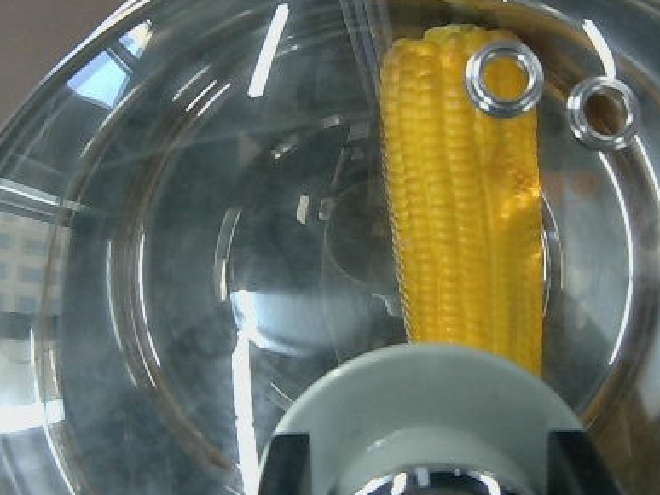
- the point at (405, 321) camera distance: 30.2cm.
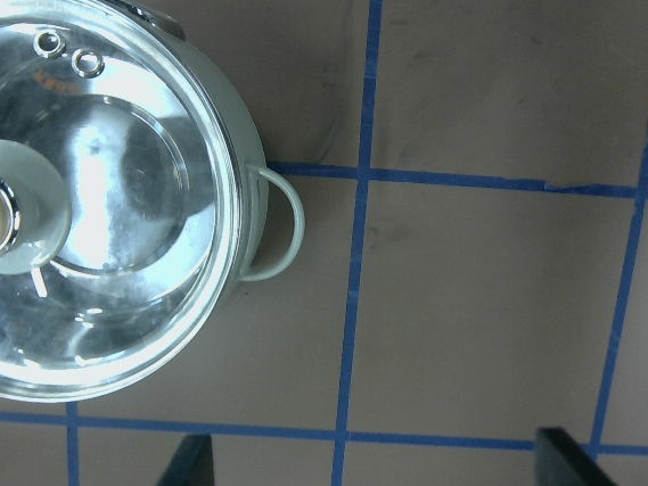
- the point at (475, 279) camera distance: 45.1cm.
